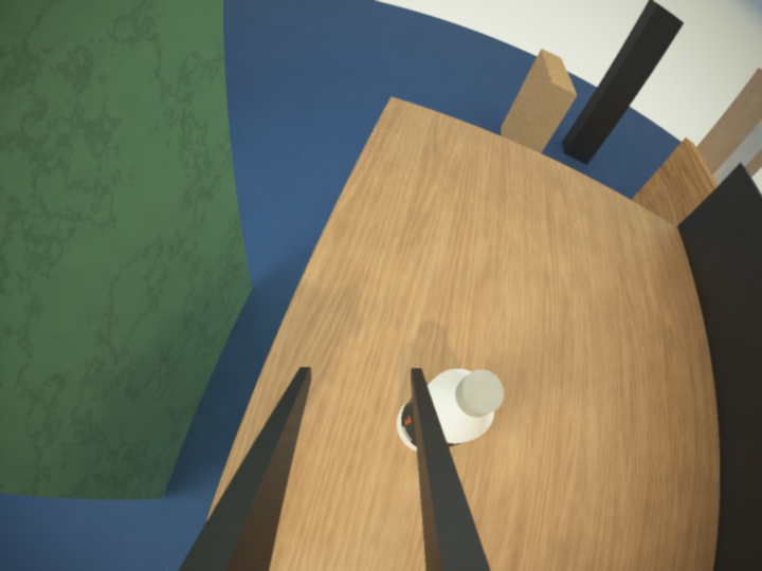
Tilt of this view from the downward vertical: 33 degrees
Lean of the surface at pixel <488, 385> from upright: 90 degrees
